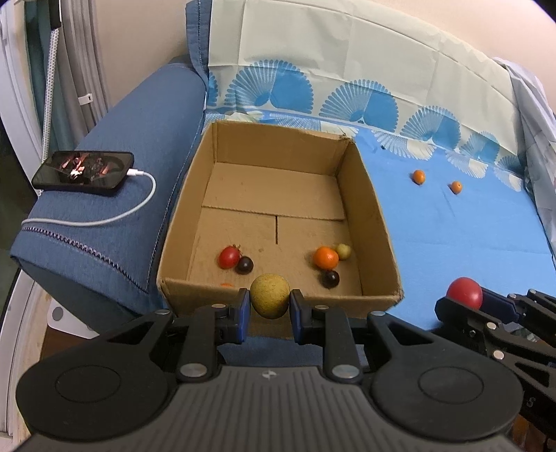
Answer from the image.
* **brown cardboard box position in the image:** (377, 223)
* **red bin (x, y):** Not found.
